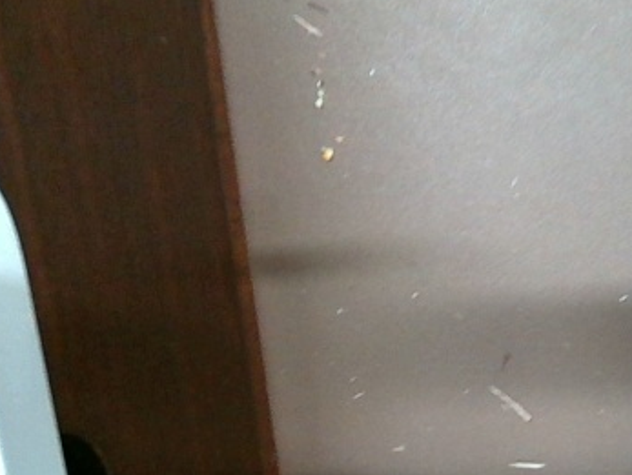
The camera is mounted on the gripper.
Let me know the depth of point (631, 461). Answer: 21.7 centimeters
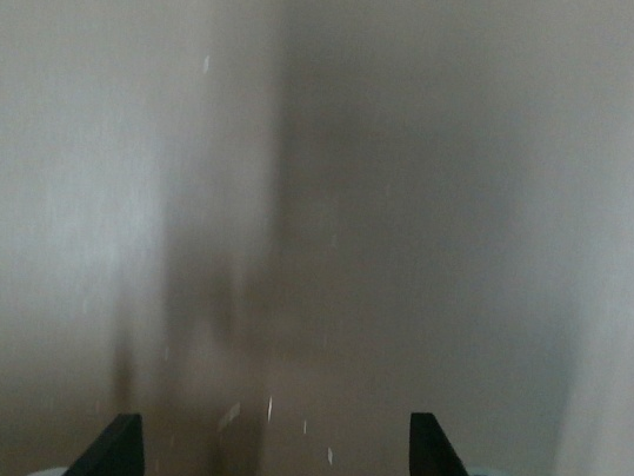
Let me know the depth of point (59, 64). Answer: 20.4 centimeters
